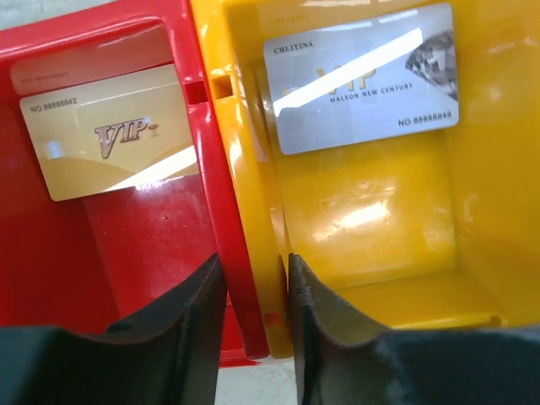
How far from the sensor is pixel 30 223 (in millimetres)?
161

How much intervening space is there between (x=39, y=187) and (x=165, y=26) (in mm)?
117

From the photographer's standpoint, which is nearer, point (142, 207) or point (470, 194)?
point (470, 194)

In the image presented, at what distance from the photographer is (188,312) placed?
0.265 ft

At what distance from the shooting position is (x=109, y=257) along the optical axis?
0.210m

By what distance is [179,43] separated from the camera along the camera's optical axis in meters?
0.108

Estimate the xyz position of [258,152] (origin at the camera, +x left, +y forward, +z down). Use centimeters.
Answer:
(0.7, 12.9, -2.1)

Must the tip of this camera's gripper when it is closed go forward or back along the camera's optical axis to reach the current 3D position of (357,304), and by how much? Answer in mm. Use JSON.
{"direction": "forward", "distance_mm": 38}

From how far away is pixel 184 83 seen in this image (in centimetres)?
11.1

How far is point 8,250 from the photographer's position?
147 mm

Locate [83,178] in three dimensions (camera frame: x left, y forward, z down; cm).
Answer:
(10.0, 17.0, -1.4)

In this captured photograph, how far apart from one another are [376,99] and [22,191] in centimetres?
17.6

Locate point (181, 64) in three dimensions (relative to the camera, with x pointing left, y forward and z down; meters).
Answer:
(0.031, 0.110, -0.047)

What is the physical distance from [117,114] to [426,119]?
0.150 m

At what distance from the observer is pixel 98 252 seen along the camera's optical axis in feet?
0.680

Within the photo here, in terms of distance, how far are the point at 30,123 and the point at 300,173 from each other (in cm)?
14.4

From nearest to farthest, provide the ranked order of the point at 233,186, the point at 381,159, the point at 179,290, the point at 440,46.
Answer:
the point at 179,290 → the point at 233,186 → the point at 440,46 → the point at 381,159

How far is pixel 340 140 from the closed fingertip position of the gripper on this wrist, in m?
0.069

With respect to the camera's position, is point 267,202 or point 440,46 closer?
point 267,202

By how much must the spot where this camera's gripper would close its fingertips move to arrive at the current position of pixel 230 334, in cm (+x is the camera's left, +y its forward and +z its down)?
(1.6, 3.1, 4.6)

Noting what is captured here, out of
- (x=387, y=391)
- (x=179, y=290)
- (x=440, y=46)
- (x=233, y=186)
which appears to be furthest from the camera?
(x=440, y=46)

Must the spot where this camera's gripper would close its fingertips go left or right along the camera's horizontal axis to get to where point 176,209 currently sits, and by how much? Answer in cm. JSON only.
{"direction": "left", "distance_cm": 5.2}

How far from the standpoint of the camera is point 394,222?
7.72 inches

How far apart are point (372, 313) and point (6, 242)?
180 mm

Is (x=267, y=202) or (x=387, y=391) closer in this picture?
(x=387, y=391)

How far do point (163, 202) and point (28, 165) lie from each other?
7.0cm

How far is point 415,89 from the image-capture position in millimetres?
151
